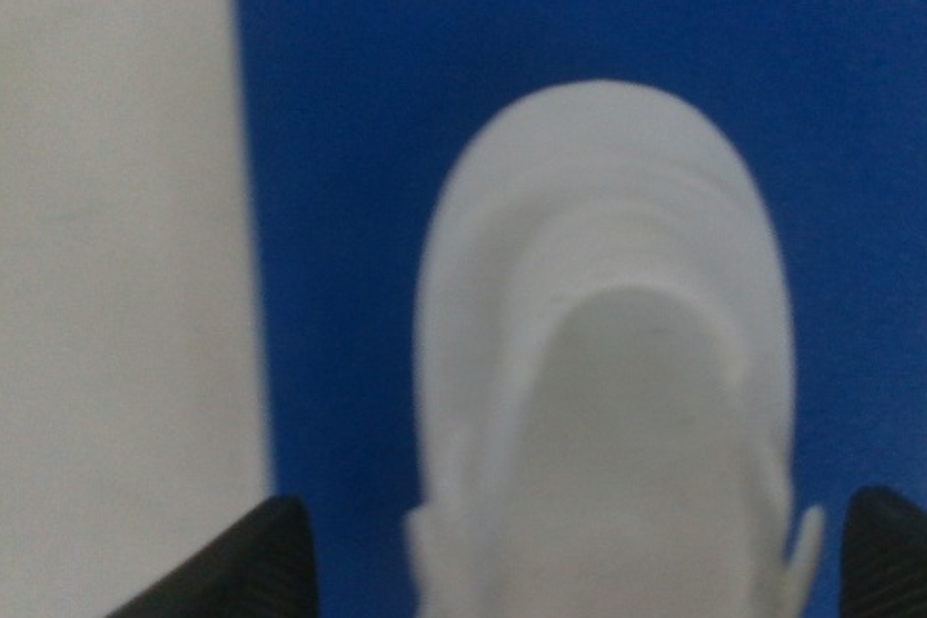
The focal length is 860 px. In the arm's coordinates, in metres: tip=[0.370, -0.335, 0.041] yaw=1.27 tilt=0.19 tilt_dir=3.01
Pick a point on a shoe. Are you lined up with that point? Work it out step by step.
Shoe: pixel (605, 384)
Spot straight below the gripper: (583, 503)
Offset right in the picture: about 0.005 m
Offset up in the picture: about 0.019 m
Picture right, in the arm's axes = (cos(yaw), sin(yaw)) = (cos(1.27), sin(1.27)) = (0.296, 0.955)
Picture up, in the arm's axes = (-sin(yaw), cos(yaw)) = (-0.955, 0.296)
Move = offset right * picture right + offset up * picture up = 0.005 * (0.296, 0.955) + 0.019 * (-0.955, 0.296) = (-0.017, 0.010) m
New position = tip + move = (0.370, -0.335) + (-0.017, 0.010) = (0.353, -0.325) m
Length of the move = sqrt((-0.017)^2 + 0.010^2) = 0.01972 m
Lined up (within 0.02 m)? 0.01972 < 0.02, so yes
